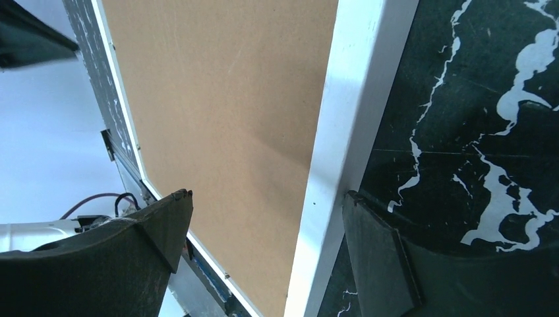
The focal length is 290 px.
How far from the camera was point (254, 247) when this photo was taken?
0.861ft

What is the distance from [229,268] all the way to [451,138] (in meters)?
0.293

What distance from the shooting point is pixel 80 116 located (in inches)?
25.21

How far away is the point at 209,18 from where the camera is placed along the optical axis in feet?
0.588

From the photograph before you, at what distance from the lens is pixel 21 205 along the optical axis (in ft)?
2.125

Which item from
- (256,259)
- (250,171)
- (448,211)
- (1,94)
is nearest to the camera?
(448,211)

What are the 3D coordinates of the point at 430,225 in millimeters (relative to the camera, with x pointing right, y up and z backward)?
(72, -31, -136)

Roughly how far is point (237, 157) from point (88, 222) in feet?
1.309

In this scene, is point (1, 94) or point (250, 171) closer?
point (250, 171)

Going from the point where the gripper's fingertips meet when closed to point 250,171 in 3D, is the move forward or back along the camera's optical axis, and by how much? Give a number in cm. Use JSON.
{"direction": "forward", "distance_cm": 6.4}

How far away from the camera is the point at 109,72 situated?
17.94 inches

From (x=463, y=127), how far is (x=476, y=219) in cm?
4.1

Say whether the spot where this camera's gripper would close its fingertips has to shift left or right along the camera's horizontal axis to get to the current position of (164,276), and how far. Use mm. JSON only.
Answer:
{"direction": "left", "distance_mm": 38}

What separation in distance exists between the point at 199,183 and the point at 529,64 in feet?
0.889

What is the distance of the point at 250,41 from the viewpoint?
0.160 m

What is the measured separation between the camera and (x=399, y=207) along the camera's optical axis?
145 millimetres

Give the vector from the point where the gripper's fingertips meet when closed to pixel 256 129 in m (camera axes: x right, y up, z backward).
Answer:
(-0.007, 0.038, -0.038)

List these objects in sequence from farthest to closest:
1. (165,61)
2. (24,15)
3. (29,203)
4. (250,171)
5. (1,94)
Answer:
1. (29,203)
2. (1,94)
3. (24,15)
4. (165,61)
5. (250,171)

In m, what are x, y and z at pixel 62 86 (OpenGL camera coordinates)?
(-0.453, 0.156, -0.587)

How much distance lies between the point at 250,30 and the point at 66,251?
0.440 ft

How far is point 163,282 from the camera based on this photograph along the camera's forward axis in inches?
4.36

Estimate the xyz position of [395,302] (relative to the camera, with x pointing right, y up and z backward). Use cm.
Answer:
(3.3, -4.1, -8.2)

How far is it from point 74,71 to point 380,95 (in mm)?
682

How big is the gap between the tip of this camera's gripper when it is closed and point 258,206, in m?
0.079

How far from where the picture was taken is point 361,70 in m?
0.111

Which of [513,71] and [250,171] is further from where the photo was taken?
[250,171]

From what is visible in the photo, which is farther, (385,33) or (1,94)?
(1,94)
